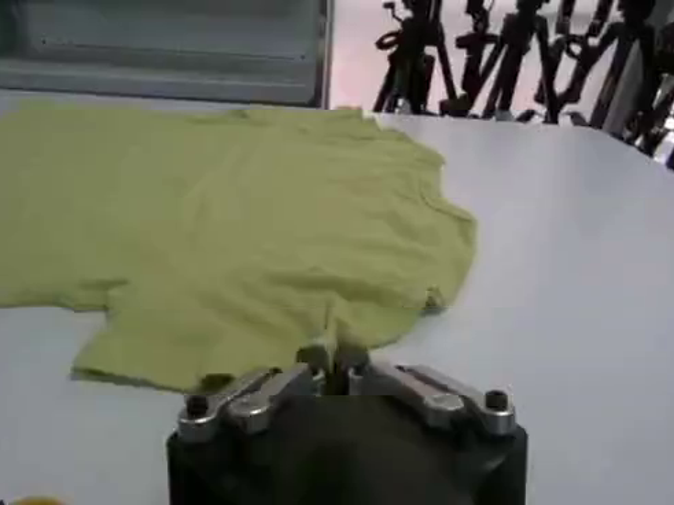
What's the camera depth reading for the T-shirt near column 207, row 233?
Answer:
About 32.6 centimetres
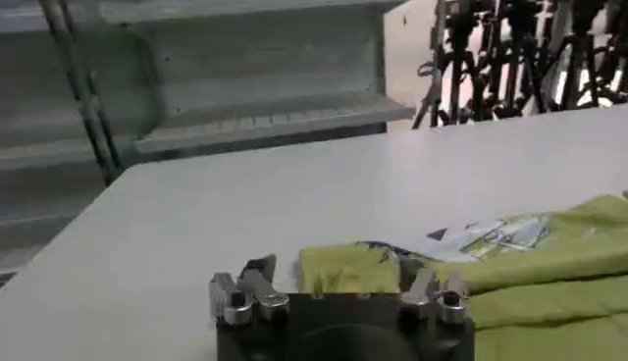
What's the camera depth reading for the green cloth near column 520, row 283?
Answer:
About 24.7 centimetres
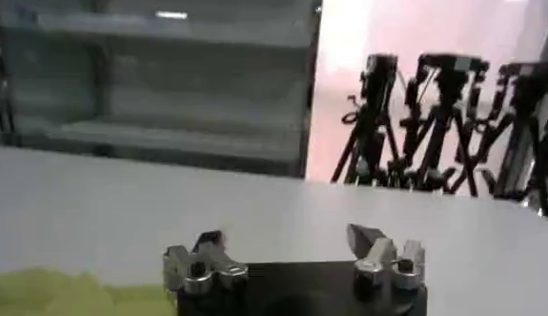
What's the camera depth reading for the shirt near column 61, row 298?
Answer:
About 27.5 centimetres
